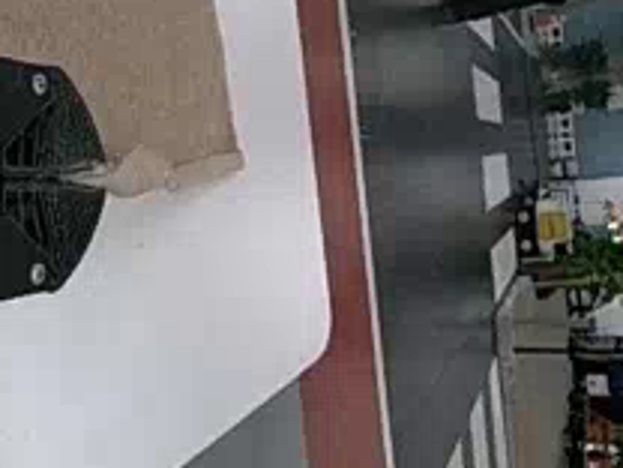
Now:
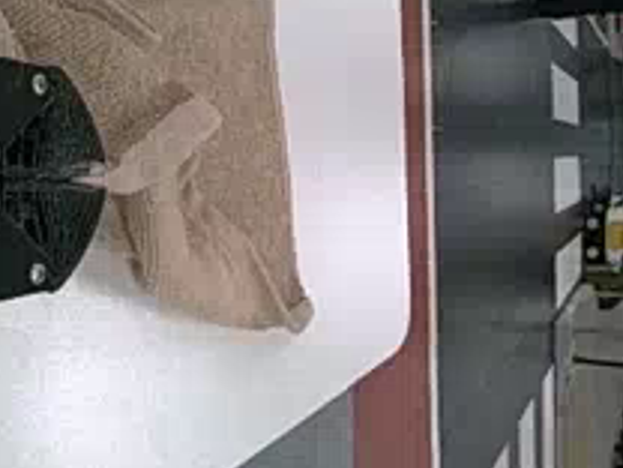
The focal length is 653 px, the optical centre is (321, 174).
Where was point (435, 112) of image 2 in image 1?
[362, 119]
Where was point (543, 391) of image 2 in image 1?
[490, 384]
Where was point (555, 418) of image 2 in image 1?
[504, 410]
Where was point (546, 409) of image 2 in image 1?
[495, 402]
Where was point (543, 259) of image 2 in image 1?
[480, 256]
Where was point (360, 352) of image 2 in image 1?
[288, 355]
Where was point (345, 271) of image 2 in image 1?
[266, 279]
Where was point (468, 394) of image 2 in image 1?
[417, 394]
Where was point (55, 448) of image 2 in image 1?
out of view
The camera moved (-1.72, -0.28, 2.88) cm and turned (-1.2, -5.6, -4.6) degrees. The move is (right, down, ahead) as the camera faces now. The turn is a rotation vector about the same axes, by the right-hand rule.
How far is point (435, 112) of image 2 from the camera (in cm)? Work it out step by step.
Match in image 1: (362, 119)
Lens distortion: small
With the camera's turn undone = (362, 119) rotated by (1.2, 5.6, 4.6) degrees = (432, 111)
Shift in x = 432 - 435 = -3 px, too small to triangulate
Estimated depth ≈ 327.3 cm
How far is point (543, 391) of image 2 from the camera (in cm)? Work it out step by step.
Match in image 1: (490, 384)
Lens distortion: small
With the camera's turn undone = (490, 384) rotated by (1.2, 5.6, 4.6) degrees = (541, 391)
Shift in x = 541 - 543 = -2 px, too small to triangulate
Estimated depth ≈ 563.1 cm
